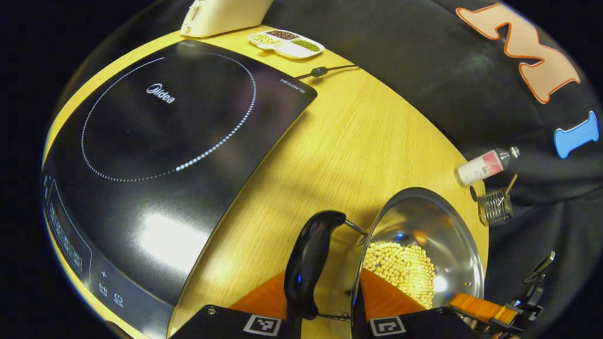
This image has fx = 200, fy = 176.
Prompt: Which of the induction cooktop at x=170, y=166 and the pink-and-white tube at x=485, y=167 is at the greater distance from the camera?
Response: Comparing the induction cooktop at x=170, y=166 with the pink-and-white tube at x=485, y=167, the object at greater depth is the pink-and-white tube.

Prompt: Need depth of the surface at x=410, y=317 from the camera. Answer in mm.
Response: Measured from the camera, the surface at x=410, y=317 is 48 millimeters away.

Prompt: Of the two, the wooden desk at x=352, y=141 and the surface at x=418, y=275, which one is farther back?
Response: Comparing the surface at x=418, y=275 and the wooden desk at x=352, y=141, the more distant object is the wooden desk at x=352, y=141.

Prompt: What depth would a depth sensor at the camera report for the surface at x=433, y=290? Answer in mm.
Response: The distance from the camera to the surface at x=433, y=290 comes out to 169 millimeters.

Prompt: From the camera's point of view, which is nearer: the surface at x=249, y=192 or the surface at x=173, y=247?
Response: Between the surface at x=249, y=192 and the surface at x=173, y=247, the one that comes first in depth is the surface at x=173, y=247.

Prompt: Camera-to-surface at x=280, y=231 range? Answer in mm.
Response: The surface at x=280, y=231 is at a depth of 172 millimeters.

